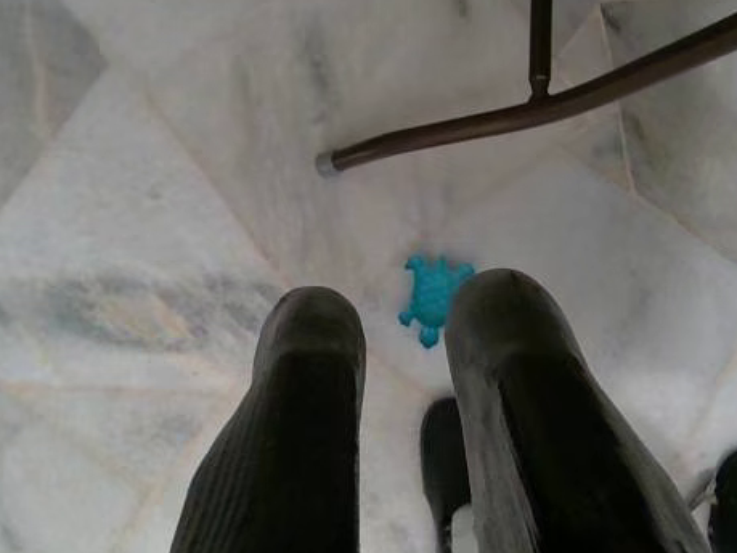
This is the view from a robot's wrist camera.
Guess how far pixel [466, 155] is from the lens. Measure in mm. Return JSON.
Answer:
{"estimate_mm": 668}
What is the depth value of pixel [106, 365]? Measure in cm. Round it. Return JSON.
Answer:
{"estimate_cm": 66}
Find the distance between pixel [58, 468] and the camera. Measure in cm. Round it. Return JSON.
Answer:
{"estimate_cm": 65}
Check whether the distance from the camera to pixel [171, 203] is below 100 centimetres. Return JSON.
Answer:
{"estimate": true}
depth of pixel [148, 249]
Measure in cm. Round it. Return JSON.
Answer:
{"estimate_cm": 67}
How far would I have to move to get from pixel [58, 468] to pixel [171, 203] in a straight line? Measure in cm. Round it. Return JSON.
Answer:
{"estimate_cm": 29}
